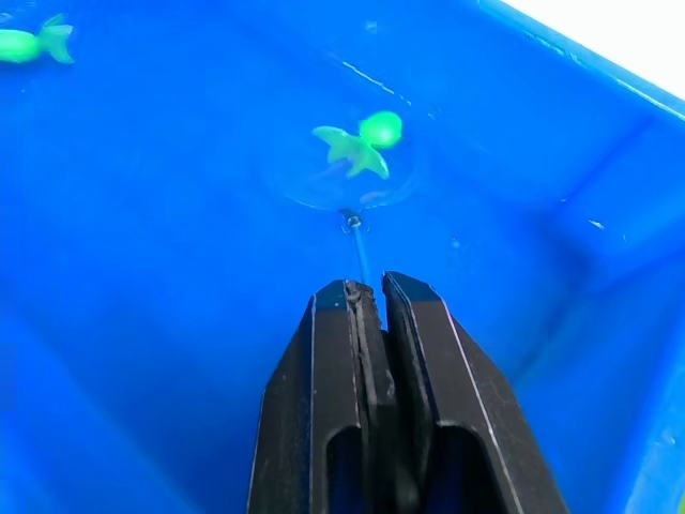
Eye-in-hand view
Q1. Does the surface at (676, 407) lie farther from the camera than the green fish seen at (364, 140)?
A1. No.

Q2. The surface at (627, 251) vs the surface at (370, 413), which is nearer the lens?
A2. The surface at (370, 413).

Q3. Depth reading at the surface at (575, 167)? (in mm) Roughly is fine.
A3. 150 mm.

Q4. Quick check: how far is the green fish seen at (364, 140) from the surface at (676, 407)? (in mm) Roughly is fine.
A4. 133 mm.

Q5. depth from camera for the surface at (217, 208)
(in mm) Roughly is fine.
A5. 160 mm.

Q6. From the camera, how far is the surface at (424, 139)? (in mm) Roughly is fine.
A6. 178 mm.

Q7. Can you tell how far the surface at (50, 75) is from the camera? (in mm) Roughly is fine.
A7. 181 mm.

Q8. Estimate the real-world distance between the surface at (370, 413) and the surface at (217, 208). (in mm) Roughly is fine.
A8. 120 mm.

